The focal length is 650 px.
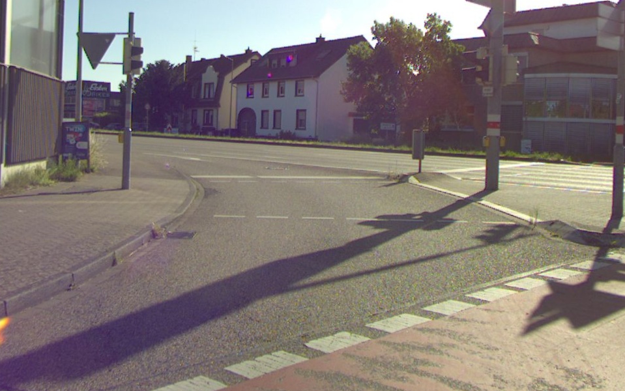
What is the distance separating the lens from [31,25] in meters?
12.3

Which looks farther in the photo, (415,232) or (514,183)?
(514,183)

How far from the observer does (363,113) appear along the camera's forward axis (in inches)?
2467

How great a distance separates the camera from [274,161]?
21249mm

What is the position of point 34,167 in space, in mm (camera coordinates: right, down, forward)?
(-5662, -513, 12514)

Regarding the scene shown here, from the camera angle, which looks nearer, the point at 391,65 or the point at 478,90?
the point at 391,65

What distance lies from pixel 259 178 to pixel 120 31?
512 cm

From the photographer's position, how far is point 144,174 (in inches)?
596

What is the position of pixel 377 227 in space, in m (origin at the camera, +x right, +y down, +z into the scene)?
(0.88, 0.41, 9.62)

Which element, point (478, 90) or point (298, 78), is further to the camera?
point (298, 78)

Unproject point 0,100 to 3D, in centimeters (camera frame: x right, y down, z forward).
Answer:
(-540, -156, 1044)

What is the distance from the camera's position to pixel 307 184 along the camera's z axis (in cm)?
1490

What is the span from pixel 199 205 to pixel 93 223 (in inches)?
125

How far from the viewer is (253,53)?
77383 mm

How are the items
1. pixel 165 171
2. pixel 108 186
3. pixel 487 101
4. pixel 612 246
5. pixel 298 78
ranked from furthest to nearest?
pixel 298 78 → pixel 487 101 → pixel 165 171 → pixel 108 186 → pixel 612 246

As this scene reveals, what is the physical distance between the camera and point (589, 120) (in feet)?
170

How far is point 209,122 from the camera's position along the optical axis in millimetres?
76814

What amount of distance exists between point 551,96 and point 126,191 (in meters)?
46.1

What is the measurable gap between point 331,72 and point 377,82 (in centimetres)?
518

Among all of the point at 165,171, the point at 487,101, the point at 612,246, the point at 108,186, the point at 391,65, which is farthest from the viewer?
the point at 487,101

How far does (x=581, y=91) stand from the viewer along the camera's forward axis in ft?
169

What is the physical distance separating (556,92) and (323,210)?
4539 centimetres

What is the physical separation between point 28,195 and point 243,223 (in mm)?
3751
